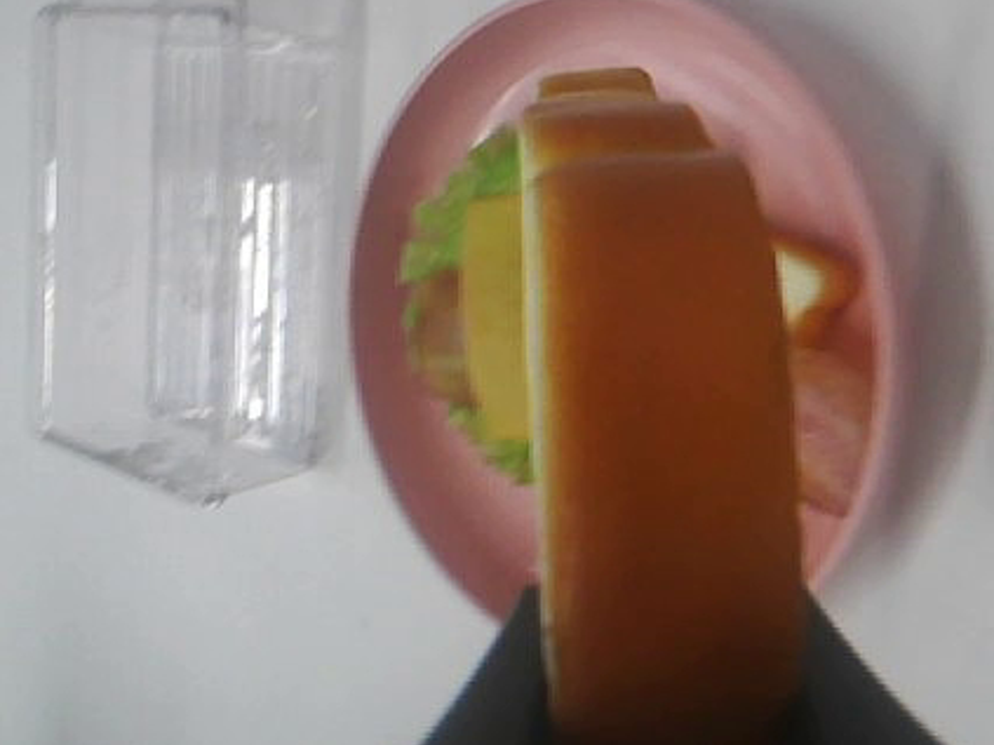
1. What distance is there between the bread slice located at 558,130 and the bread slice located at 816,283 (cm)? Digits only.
20.6
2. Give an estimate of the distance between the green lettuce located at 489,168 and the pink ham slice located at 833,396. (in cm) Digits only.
13.8
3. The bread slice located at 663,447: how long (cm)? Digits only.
4.3
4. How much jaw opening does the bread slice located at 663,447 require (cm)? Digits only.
1.8
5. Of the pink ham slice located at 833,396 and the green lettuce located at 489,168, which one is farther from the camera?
green lettuce
